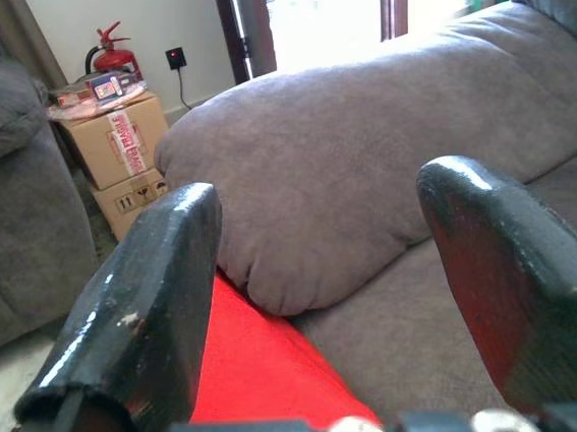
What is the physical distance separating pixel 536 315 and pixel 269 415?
23.3 centimetres

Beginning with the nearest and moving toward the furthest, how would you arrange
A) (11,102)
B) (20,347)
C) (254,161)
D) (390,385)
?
(390,385)
(254,161)
(11,102)
(20,347)

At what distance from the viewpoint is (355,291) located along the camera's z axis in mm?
369

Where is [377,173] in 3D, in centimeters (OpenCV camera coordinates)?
(8.0, -3.9, 37.2)

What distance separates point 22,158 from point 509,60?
2.631ft

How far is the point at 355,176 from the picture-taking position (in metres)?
0.365

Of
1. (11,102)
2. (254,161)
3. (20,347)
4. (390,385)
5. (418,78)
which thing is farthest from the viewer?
(20,347)

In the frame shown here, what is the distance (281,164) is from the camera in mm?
357

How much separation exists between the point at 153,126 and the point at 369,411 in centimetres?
92.5

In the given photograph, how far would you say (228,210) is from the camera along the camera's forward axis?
0.345 meters

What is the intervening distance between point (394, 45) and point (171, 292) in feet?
1.702

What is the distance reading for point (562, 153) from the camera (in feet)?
1.551

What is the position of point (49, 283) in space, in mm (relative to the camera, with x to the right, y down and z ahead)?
(-502, 141, 858)

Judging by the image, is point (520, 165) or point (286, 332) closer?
point (286, 332)

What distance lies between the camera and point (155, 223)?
7.0cm

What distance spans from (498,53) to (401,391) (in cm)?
41.3

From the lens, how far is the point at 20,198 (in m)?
0.777

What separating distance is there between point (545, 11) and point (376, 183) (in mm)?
424

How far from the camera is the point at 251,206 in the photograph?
343 mm

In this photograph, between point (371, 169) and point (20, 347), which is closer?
point (371, 169)

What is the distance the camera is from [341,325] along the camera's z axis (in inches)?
13.80

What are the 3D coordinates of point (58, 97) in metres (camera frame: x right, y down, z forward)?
(-0.591, -0.306, 1.042)

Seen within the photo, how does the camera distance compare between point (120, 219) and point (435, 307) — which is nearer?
point (435, 307)
